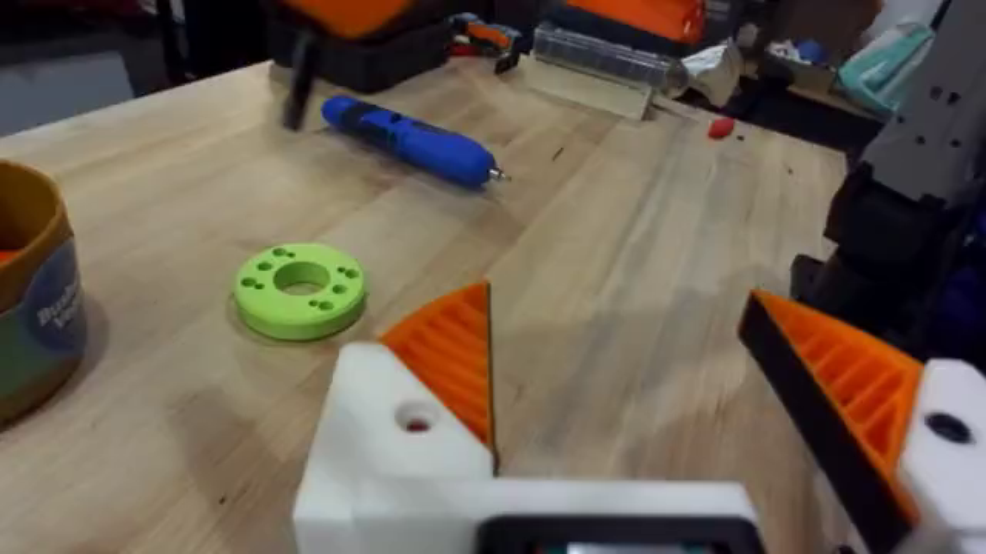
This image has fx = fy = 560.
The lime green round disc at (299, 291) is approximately 8.4 cm in width.
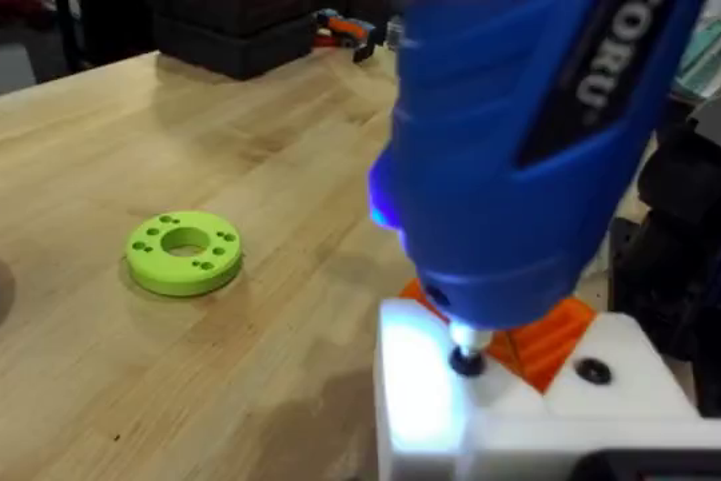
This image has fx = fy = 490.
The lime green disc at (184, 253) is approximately 8.4 cm in width.
